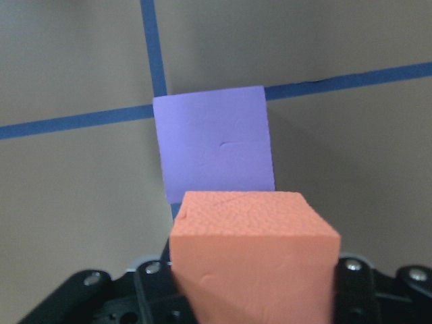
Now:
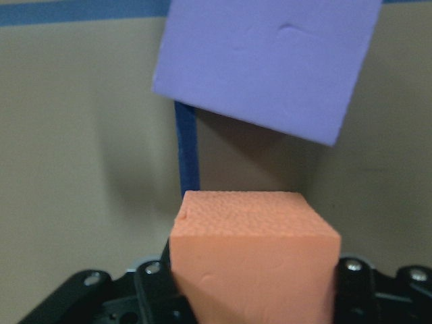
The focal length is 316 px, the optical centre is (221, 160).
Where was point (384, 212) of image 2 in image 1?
hidden
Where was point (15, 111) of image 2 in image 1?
[61, 184]
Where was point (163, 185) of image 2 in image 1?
[162, 227]
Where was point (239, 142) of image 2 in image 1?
hidden
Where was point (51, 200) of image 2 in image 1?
[86, 242]
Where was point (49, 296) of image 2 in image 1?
on the gripper
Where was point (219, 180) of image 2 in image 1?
hidden
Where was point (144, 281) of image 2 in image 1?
on the gripper
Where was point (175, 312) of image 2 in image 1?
on the gripper
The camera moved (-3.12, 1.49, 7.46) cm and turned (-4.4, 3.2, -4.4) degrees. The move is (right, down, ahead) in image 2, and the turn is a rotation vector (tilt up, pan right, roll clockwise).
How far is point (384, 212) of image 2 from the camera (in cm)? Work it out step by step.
Match in image 1: hidden, so can't triangulate
Depth: about 16.9 cm
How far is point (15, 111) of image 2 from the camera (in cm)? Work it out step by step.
Match in image 1: (61, 184)
Lens distortion: small
Corrected for the turn = (61, 184) rotated by (4.4, -3.2, 4.4) degrees = (38, 147)
Disparity in y = 147 - 111 = 36 px
Pixels from centre = 147 - 160 = -13 px
Depth = (focal length * move down - pixels from centre * move ahead) / disparity = (316 * 1.49 - (-13) * 7.46) / 36 = (470.84 - (-96.98)) / 36 = 567.82 / 36 = 15.8 cm
